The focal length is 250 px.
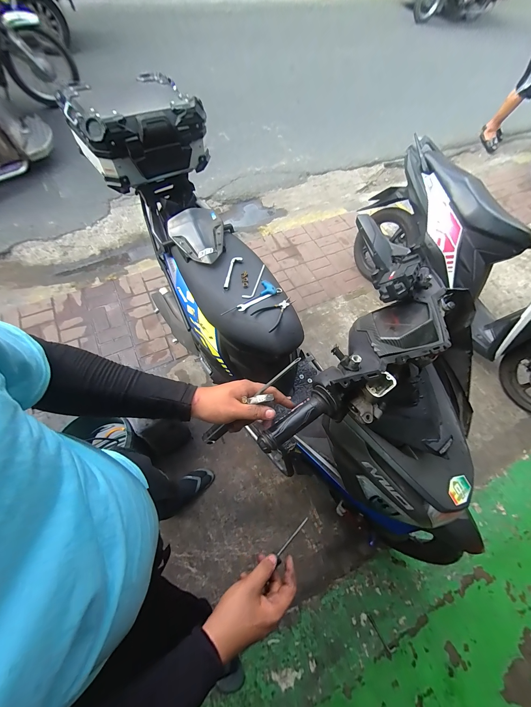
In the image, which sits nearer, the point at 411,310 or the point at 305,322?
the point at 411,310

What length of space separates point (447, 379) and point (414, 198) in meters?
1.404

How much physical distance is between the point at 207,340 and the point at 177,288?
0.824ft

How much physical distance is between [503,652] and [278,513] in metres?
0.946

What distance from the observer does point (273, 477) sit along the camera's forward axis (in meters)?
1.252

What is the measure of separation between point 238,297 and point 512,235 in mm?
1489

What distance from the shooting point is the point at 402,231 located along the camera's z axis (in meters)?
1.754

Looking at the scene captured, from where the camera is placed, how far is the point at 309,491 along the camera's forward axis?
1.214 m

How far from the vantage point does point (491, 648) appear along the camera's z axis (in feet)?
3.124

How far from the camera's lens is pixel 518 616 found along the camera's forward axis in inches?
39.34

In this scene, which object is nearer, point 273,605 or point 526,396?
point 273,605

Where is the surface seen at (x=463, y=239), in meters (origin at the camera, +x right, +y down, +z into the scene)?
(1.045, -0.605, 1.346)

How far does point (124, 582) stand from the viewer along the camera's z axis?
0.288m

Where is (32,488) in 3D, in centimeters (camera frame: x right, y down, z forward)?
(-19.1, 11.1, 20.9)

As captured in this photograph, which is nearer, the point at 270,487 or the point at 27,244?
the point at 270,487

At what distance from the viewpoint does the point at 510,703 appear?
900 millimetres

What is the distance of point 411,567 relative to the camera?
1061mm

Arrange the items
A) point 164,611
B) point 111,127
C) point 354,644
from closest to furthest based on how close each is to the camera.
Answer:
point 164,611
point 111,127
point 354,644

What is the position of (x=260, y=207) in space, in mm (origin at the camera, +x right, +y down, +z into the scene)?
(-51, -1406, 2451)

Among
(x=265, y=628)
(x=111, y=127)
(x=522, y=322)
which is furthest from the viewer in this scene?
(x=522, y=322)

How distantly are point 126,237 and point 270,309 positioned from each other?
1926 millimetres

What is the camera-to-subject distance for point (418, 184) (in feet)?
5.038

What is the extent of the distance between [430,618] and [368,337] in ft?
4.051
